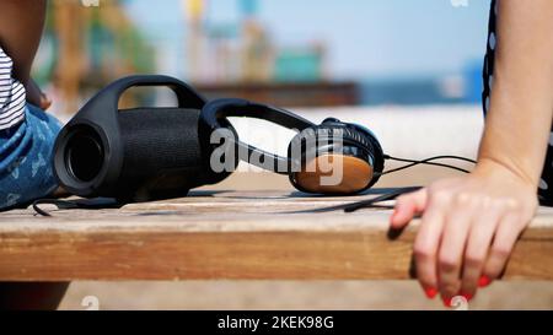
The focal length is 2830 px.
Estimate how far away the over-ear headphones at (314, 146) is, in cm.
257.9
